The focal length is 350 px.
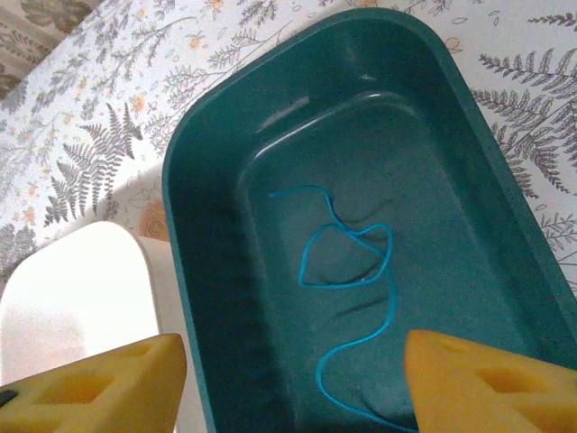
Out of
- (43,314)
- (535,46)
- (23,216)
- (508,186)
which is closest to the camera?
(508,186)

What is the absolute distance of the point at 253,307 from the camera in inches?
8.94

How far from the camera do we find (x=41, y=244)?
36.3cm

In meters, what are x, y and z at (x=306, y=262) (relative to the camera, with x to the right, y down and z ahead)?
(0.010, 0.029, 0.225)

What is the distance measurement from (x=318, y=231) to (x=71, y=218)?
26.6cm

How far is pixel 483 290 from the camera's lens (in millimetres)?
180

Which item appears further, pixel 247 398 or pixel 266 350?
pixel 266 350

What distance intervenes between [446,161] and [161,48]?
27.3 cm

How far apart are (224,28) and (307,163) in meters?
0.150

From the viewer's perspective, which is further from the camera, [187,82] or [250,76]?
[187,82]

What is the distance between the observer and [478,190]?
16.4cm

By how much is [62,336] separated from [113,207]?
0.117 meters

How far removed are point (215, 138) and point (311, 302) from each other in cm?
11.9

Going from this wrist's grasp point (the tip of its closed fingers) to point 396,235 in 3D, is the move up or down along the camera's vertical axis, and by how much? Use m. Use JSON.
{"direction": "up", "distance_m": 0.024}

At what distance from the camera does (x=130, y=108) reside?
330 millimetres

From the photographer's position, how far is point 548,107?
183 millimetres

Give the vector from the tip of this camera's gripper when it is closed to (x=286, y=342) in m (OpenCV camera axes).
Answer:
(-0.004, 0.044, 0.130)

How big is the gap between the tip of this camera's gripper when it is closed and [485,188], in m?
0.111

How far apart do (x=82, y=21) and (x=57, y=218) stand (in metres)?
0.221

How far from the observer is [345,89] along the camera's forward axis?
21.3 centimetres

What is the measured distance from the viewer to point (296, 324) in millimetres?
223

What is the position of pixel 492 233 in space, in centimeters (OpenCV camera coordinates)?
(9.7, 0.8, 16.8)

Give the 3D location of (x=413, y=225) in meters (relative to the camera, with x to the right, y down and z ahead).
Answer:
(0.069, 0.006, 0.200)

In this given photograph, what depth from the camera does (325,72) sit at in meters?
0.199

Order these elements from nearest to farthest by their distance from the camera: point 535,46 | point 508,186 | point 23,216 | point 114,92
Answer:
1. point 508,186
2. point 535,46
3. point 114,92
4. point 23,216

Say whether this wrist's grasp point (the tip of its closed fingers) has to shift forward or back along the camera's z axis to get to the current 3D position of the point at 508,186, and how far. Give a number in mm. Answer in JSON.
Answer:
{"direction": "forward", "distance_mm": 35}

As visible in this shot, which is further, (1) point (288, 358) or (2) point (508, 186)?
(1) point (288, 358)
